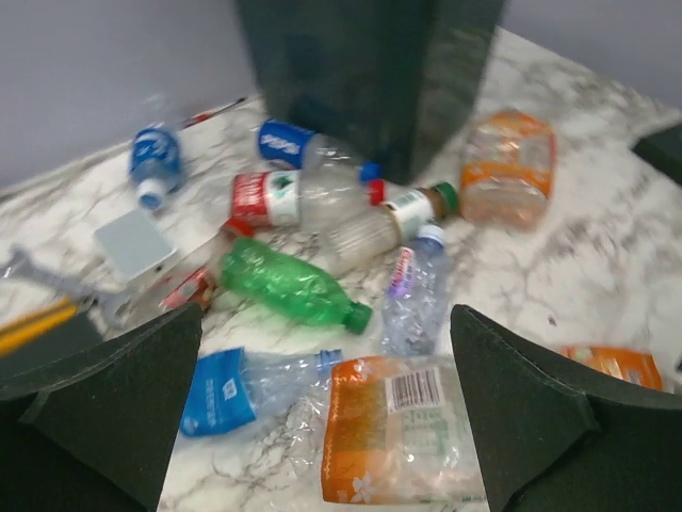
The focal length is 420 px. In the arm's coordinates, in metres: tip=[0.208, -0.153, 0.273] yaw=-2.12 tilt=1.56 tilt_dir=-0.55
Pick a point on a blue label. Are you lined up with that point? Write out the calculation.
Blue label: at (216, 408)
Going straight down, the gripper lands at: (335, 419)
Error right in the picture ≈ -0.104 m
Error up in the picture ≈ 0.047 m
Picture right, in the arm's axes = (cos(yaw), sin(yaw)) = (cos(-2.12), sin(-2.12)) = (-0.522, -0.853)
Picture up, in the arm's axes = (-sin(yaw), cos(yaw)) = (0.853, -0.522)
Move = error right · picture right + error up · picture up = -0.104 · (-0.522, -0.853) + 0.047 · (0.853, -0.522) = (0.094, 0.064) m
New position = tip + move = (0.208, -0.153) + (0.094, 0.064) = (0.302, -0.089) m
Distance to move = √(0.094² + 0.064²) = 0.114 m
Lined up (within 0.02 m)? 0.114 ≥ 0.02, so no
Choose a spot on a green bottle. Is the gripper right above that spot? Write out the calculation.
Green bottle: at (278, 280)
Going straight down, the gripper lands at: (335, 419)
Error right in the picture ≈ -0.061 m
Error up in the picture ≈ 0.168 m
Picture right, in the arm's axes = (cos(yaw), sin(yaw)) = (cos(-2.12), sin(-2.12)) = (-0.522, -0.853)
Picture up, in the arm's axes = (-sin(yaw), cos(yaw)) = (0.853, -0.522)
Move = error right · picture right + error up · picture up = -0.061 · (-0.522, -0.853) + 0.168 · (0.853, -0.522) = (0.175, -0.036) m
New position = tip + move = (0.208, -0.153) + (0.175, -0.036) = (0.383, -0.189) m
Distance to move = √(0.175² + (-0.036)²) = 0.179 m
Lined up (within 0.02 m)? 0.179 ≥ 0.02, so no
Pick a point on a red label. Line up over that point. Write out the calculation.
Red label: at (249, 203)
Going straight down, the gripper lands at: (335, 419)
Error right in the picture ≈ -0.108 m
Error up in the picture ≈ 0.284 m
Picture right, in the arm's axes = (cos(yaw), sin(yaw)) = (cos(-2.12), sin(-2.12)) = (-0.522, -0.853)
Picture up, in the arm's axes = (-sin(yaw), cos(yaw)) = (0.853, -0.522)
Move = error right · picture right + error up · picture up = -0.108 · (-0.522, -0.853) + 0.284 · (0.853, -0.522) = (0.299, -0.056) m
New position = tip + move = (0.208, -0.153) + (0.299, -0.056) = (0.507, -0.209) m
Distance to move = √(0.299² + (-0.056)²) = 0.304 m
Lined up before the move (within 0.02 m)? 0.304 ≥ 0.02, so no
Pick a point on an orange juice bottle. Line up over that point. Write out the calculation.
Orange juice bottle: at (509, 160)
Going straight down, the gripper lands at: (335, 419)
Error right in the picture ≈ 0.198 m
Error up in the picture ≈ 0.324 m
Picture right, in the arm's axes = (cos(yaw), sin(yaw)) = (cos(-2.12), sin(-2.12)) = (-0.522, -0.853)
Picture up, in the arm's axes = (-sin(yaw), cos(yaw)) = (0.853, -0.522)
Move = error right · picture right + error up · picture up = 0.198 · (-0.522, -0.853) + 0.324 · (0.853, -0.522) = (0.173, -0.338) m
New position = tip + move = (0.208, -0.153) + (0.173, -0.338) = (0.381, -0.491) m
Distance to move = √(0.173² + (-0.338)²) = 0.380 m
Lined up before the move (within 0.02 m)? 0.380 ≥ 0.02, so no
